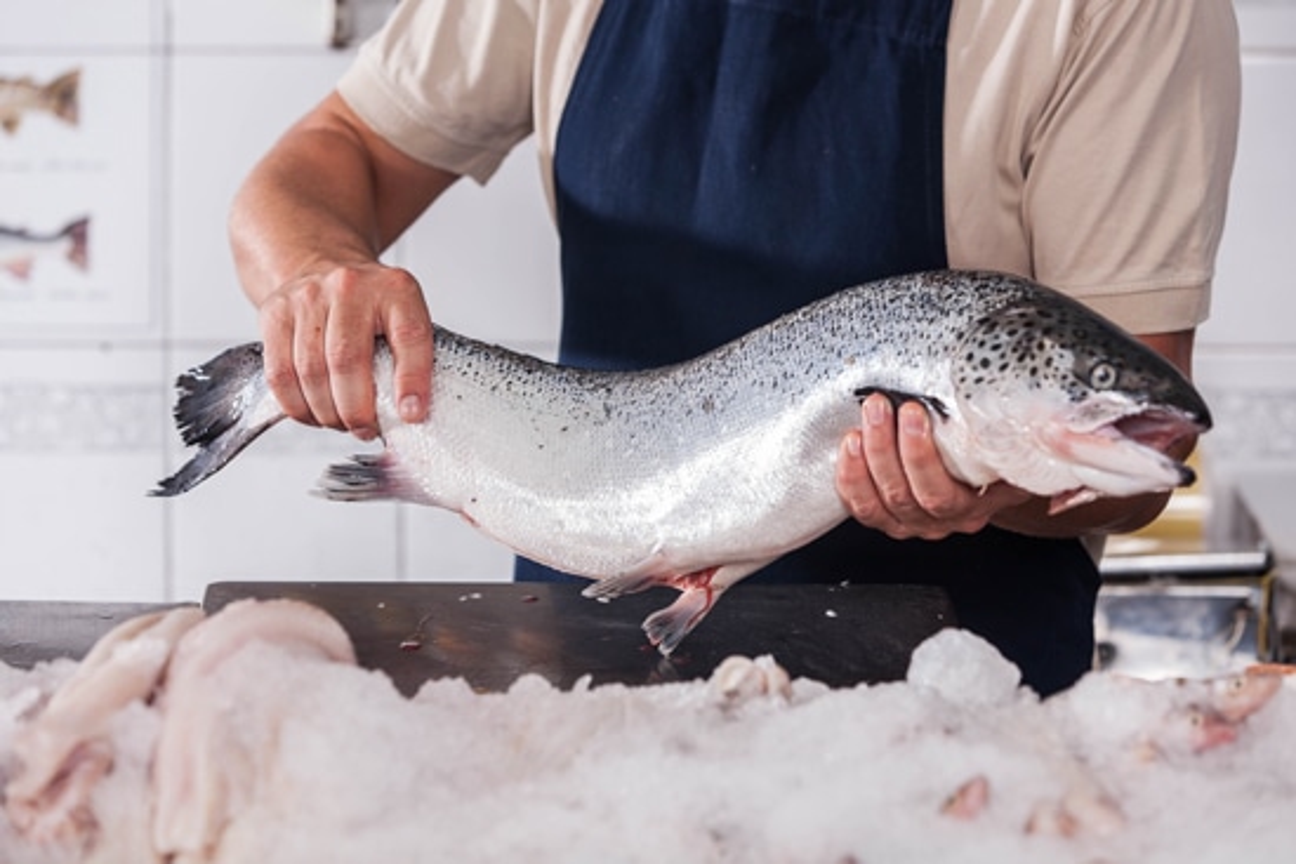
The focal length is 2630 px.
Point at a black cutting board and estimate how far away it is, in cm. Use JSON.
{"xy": [606, 632], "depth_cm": 164.1}
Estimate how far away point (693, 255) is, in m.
1.885
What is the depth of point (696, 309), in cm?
188.7
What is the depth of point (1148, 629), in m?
2.444
